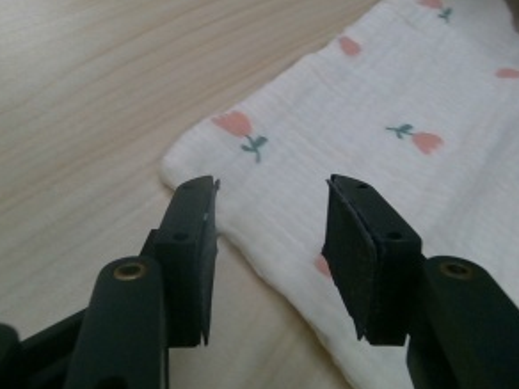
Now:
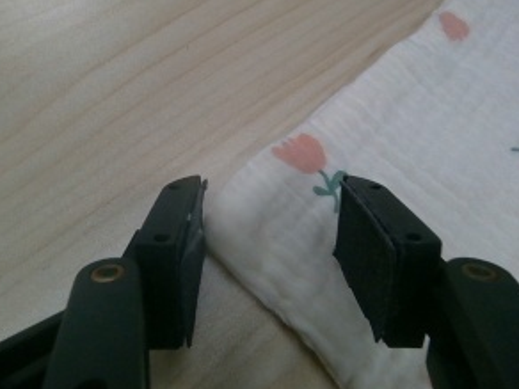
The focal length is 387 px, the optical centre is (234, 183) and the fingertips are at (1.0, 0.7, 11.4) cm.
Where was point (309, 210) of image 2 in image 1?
[238, 160]
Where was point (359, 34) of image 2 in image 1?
[280, 48]
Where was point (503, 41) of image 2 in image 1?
[385, 59]
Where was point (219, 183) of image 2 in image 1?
[172, 139]
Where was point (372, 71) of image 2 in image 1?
[288, 73]
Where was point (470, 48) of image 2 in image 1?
[360, 62]
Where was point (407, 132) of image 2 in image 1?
[312, 114]
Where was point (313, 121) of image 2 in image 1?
[243, 103]
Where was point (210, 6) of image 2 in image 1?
[170, 25]
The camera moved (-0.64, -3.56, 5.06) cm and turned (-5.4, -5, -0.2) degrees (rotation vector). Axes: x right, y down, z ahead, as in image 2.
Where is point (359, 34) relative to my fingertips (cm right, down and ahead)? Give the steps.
Match in image 1: (280, 48)
Lens distortion: small
Without the rotation = (280, 48) rotated by (5.4, 5, 0.2) degrees = (318, 3)
Parallax in x = 318 - 359 = -41 px
Pixels from centre = 318 - 234 = 84 px
Depth = (focal length * move right - pixels from centre * move ahead) / parallax = (387 * (-0.64) - 84 * 5.06) / (-41) = (-247.68 - 425.04) / (-41) = -672.72 / (-41) = 16.4 cm
Right of the camera = (x - centre x) * depth / focal length = (359 - 234) * 16.4 / 387 = 5.3 cm
Down from the camera = (y - centre y) * depth / focal length = (34 - 183) * 16.4 / 387 = -6.3 cm
From the fingertips = (right, down, depth) - fingertips = (5.3, -6.3, 16.4) - (1.0, 0.7, 11.4) = (4.3, -7.0, 5.0) cm
Between the fingers? no
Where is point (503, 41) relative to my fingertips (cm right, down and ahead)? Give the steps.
Match in image 1: (385, 59)
Lens distortion: small
Without the rotation = (385, 59) rotated by (5.4, 5, 0.2) degrees = (432, 12)
Parallax in x = 432 - 503 = -71 px
Pixels from centre = 432 - 234 = 198 px
Depth = (focal length * move right - pixels from centre * move ahead) / parallax = (387 * (-0.64) - 198 * 5.06) / (-71) = (-247.68 - 1001.88) / (-71) = -1249.56 / (-71) = 17.6 cm
Right of the camera ~ 12.4 cm
Down from the camera ~ -6.5 cm
From the fingertips = (right, down, depth) - fingertips = (12.4, -6.5, 17.6) - (1.0, 0.7, 11.4) = (11.4, -7.2, 6.2) cm
Between the fingers? no
